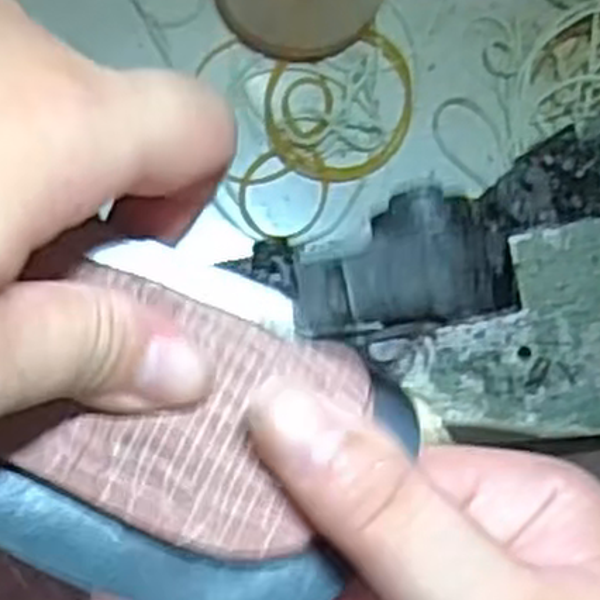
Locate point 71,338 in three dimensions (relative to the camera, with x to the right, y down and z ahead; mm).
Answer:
(-38, 6, 172)

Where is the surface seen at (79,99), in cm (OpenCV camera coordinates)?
(-3.4, -3.1, 15.8)

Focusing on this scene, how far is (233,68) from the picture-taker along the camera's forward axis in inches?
15.86

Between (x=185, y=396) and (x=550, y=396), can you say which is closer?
(x=185, y=396)

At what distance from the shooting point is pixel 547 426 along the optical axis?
0.22 metres

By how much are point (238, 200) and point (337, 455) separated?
219 millimetres

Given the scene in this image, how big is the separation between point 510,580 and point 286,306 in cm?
6.6

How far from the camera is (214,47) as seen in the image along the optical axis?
0.40 metres

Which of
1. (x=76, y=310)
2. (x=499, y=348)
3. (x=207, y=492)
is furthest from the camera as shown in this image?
(x=499, y=348)

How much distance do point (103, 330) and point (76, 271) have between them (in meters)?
0.03

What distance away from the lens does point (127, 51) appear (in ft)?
1.30

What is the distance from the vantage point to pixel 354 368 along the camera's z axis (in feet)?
0.68

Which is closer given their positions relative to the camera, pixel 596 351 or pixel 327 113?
pixel 596 351

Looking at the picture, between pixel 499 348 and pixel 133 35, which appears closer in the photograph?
pixel 499 348

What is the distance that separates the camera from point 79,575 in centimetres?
19.6

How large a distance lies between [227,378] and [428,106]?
23.7 cm

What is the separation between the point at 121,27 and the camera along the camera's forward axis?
0.40 m

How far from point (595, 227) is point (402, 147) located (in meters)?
0.19

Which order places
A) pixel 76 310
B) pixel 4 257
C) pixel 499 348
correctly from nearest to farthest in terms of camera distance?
pixel 4 257 < pixel 76 310 < pixel 499 348

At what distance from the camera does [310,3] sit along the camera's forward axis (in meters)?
0.38

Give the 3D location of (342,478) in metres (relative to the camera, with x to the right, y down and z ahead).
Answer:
(0.007, 0.031, 0.186)

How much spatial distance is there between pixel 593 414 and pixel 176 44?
240 mm

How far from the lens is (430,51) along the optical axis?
412 mm
